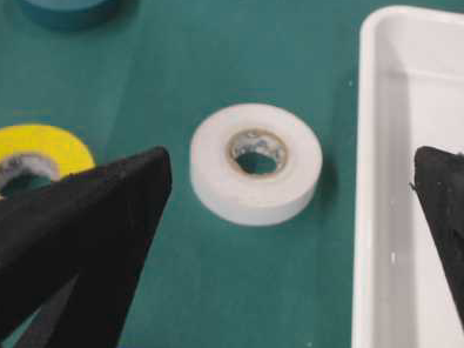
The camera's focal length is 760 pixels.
Operator: How wide does the white roll measure? Use millimetres.
Robot: 74 millimeters
Operator: depth from camera for the white roll
Use millimetres.
Robot: 419 millimeters
